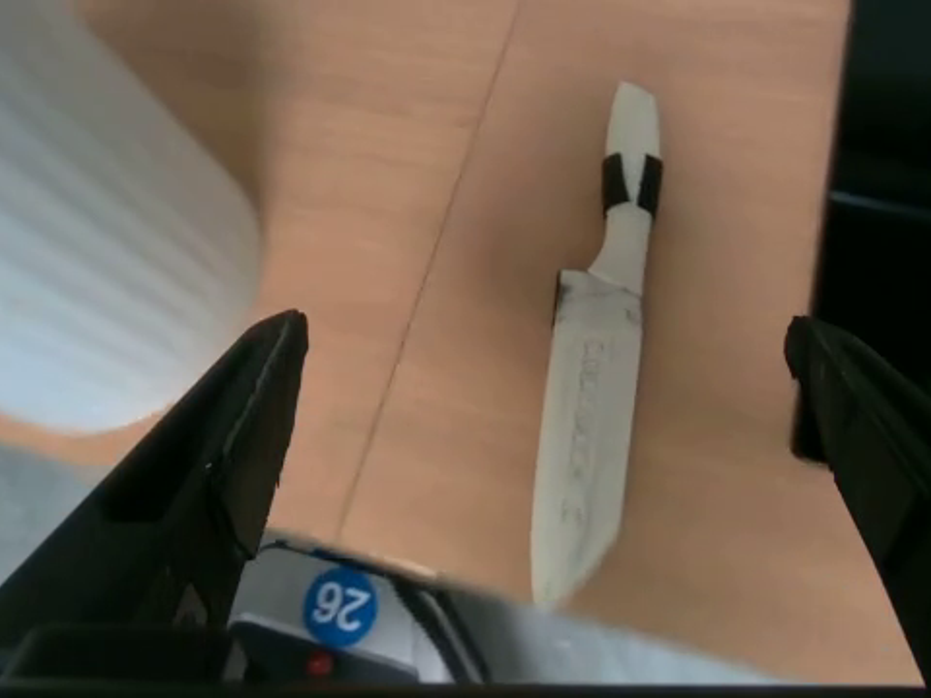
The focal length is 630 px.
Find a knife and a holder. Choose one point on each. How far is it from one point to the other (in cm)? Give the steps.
Knife: at (596, 388), depth: about 28.6 cm
Holder: at (45, 231), depth: about 21.2 cm
Gap across the image: about 20.5 cm
Depth gap = 28.6 - 21.2 = 7.4 cm
Straight-line distance = sqrt(gap across the image^2 + depth gap^2) = sqrt(20.5^2 + 7.4^2) = 21.8 cm
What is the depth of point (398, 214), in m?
0.34
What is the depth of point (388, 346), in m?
0.31
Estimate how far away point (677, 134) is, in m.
0.34
